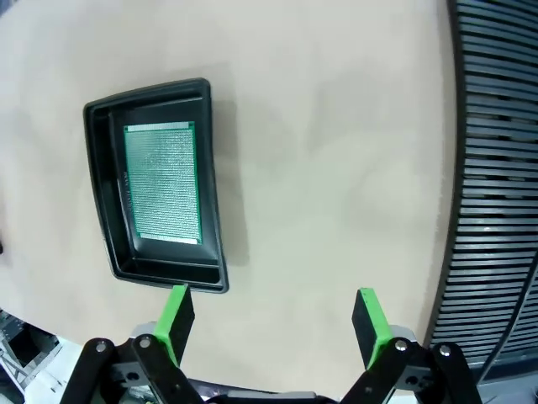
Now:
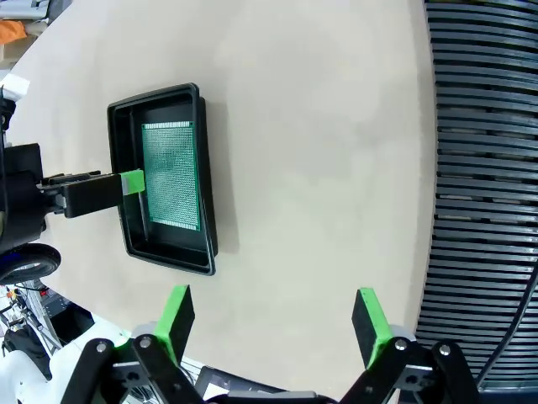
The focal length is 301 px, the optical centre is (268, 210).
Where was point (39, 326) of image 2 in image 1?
[0, 351]
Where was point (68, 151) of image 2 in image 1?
[27, 161]
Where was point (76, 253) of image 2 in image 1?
[41, 277]
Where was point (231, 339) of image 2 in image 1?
[238, 354]
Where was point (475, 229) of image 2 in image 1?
[492, 223]
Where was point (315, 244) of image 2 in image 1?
[337, 248]
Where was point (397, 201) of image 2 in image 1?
[419, 201]
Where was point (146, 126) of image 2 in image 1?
[131, 128]
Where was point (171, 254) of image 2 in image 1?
[169, 273]
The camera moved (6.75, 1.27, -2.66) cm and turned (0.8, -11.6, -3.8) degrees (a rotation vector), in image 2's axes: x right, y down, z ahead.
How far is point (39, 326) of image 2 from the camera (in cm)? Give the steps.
In image 1: (0, 351)
Lens distortion: too large to triangulate
Estimated depth ≈ 137.5 cm
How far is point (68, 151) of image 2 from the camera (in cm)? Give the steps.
In image 1: (27, 161)
Lens distortion: too large to triangulate
Estimated depth ≈ 41.9 cm
